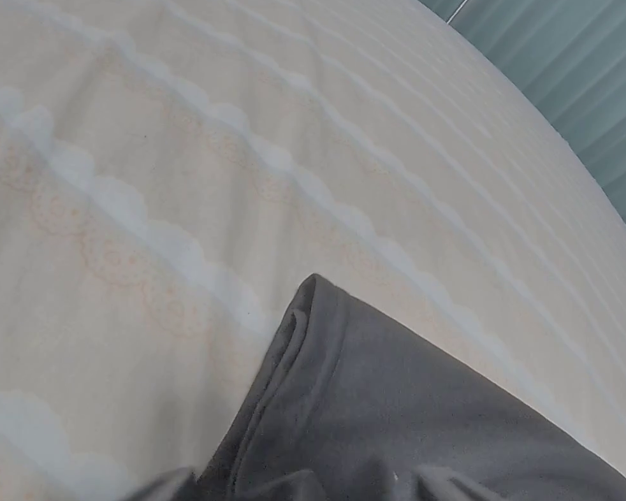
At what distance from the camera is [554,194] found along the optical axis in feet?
1.462

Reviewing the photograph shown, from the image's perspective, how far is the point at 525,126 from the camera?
2.010 feet

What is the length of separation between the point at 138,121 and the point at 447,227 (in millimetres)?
194

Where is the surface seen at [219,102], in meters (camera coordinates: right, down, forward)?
(-0.050, -0.083, 0.175)

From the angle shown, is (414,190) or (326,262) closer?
(326,262)

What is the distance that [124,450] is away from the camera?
0.075 m

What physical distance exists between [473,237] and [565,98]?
1512 millimetres

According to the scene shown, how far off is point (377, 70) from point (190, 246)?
0.945 ft

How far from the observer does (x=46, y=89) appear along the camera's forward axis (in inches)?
4.95

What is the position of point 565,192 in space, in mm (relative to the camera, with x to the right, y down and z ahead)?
(439, -117, 502)

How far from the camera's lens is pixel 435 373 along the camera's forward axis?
0.145 m

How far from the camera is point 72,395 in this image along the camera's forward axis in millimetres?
76

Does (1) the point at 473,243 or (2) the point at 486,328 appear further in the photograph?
(1) the point at 473,243

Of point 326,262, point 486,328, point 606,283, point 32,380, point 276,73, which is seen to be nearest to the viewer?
point 32,380

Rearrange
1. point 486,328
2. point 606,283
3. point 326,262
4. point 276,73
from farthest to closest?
point 606,283
point 276,73
point 486,328
point 326,262

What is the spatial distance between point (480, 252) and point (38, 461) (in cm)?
26.3

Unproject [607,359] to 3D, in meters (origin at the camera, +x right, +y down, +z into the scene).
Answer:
(0.323, 0.103, 0.273)

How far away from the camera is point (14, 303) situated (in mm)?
81

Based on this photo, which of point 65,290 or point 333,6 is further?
point 333,6

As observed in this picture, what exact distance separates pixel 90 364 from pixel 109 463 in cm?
3.0

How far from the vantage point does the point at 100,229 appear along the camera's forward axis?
0.352 ft

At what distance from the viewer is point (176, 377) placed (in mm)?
94

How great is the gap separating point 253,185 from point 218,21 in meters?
0.176
